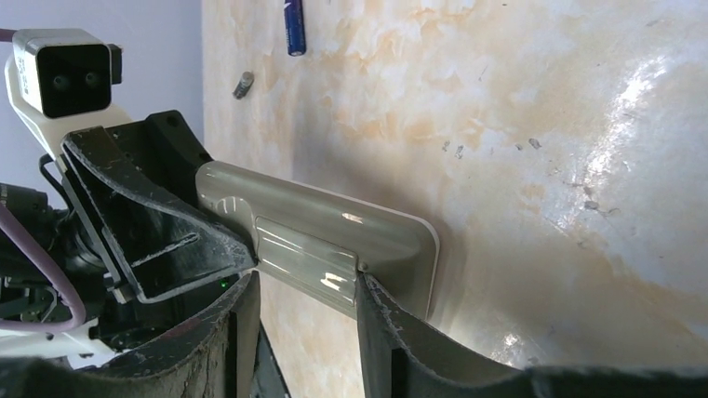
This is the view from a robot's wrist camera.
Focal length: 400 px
The gripper's remaining advance to be level with the small bluish-purple cylindrical battery is 0.16 metres.
